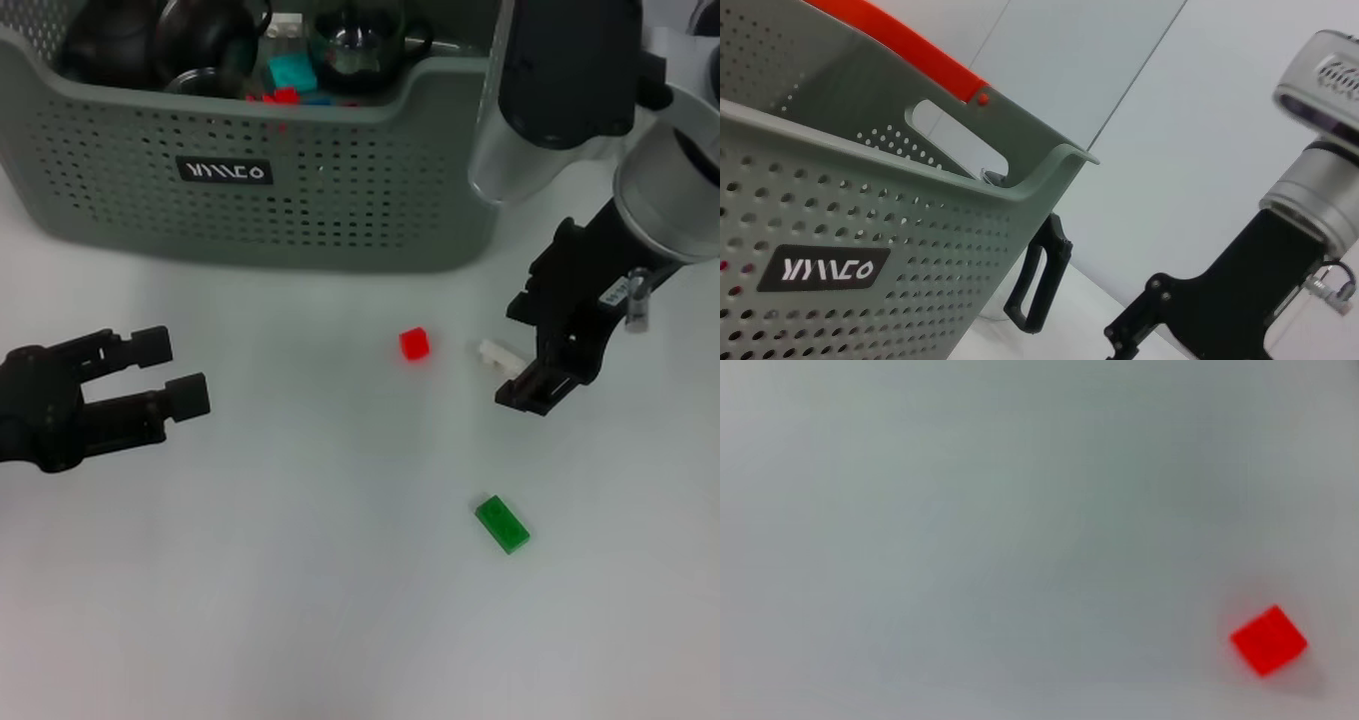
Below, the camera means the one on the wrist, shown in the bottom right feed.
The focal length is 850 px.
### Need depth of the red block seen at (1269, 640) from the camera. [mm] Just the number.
271

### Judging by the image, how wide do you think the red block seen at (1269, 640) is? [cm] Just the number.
1.9

